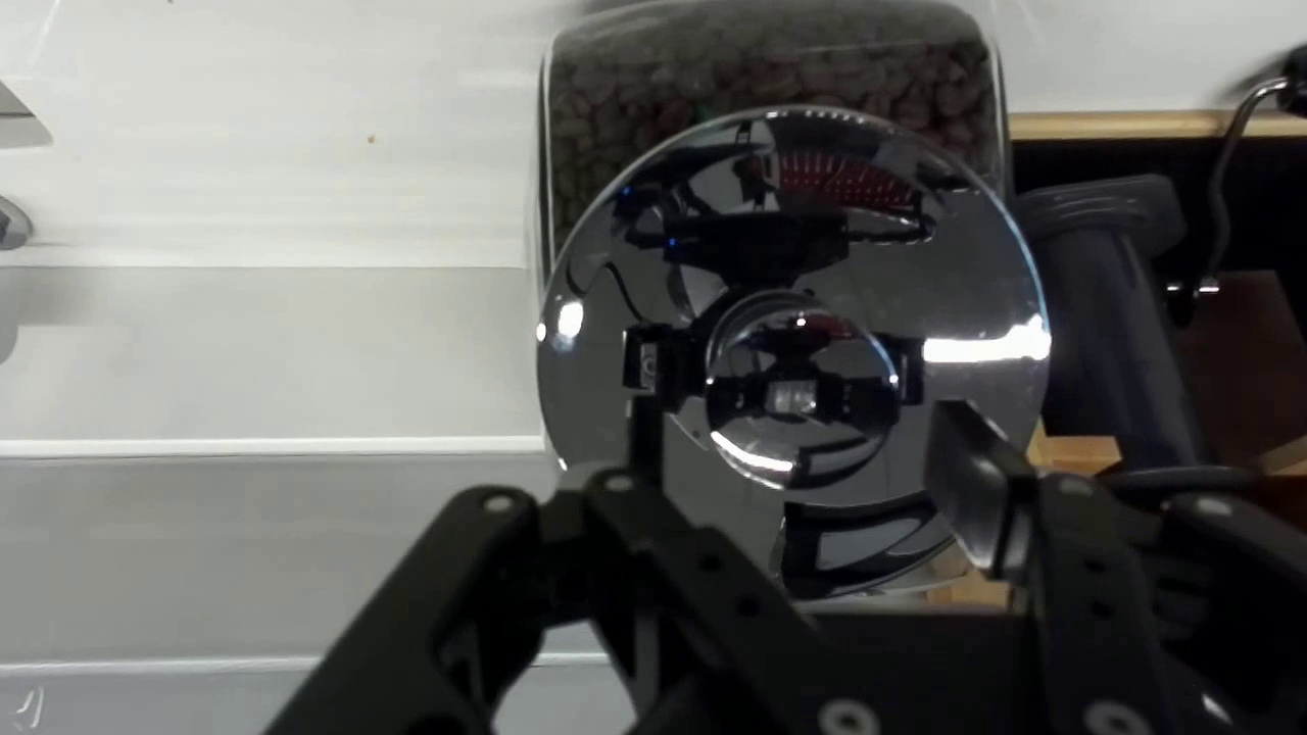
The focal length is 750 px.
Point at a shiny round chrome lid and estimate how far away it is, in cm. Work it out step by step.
Location: (801, 238)
Edges: (538, 384), (1028, 256)
Apparent span = sqrt((1028 - 538)^2 + (384 - 256)^2) = 506 px
Real span ≈ 12.2 cm
Depth = focal length * real span / apparent span = 750 * 12.2 / 506 = 18.1 cm
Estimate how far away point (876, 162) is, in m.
0.179
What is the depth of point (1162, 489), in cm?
26.7
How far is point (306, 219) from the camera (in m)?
0.381
